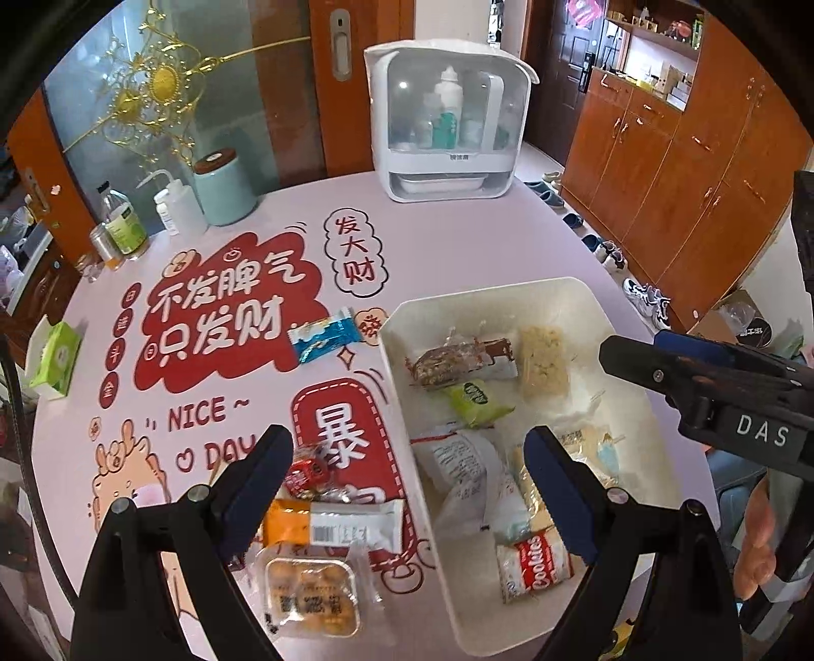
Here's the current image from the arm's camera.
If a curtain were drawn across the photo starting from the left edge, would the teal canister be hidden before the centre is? yes
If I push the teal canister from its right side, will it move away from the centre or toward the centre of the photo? away from the centre
